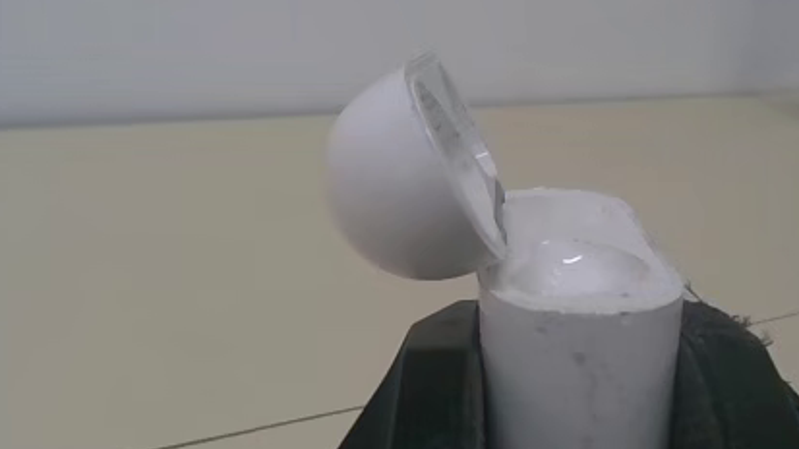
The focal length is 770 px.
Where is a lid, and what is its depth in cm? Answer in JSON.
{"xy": [414, 192], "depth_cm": 7.0}
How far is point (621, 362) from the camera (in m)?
0.072
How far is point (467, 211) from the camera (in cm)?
7.2
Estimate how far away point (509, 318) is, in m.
0.073
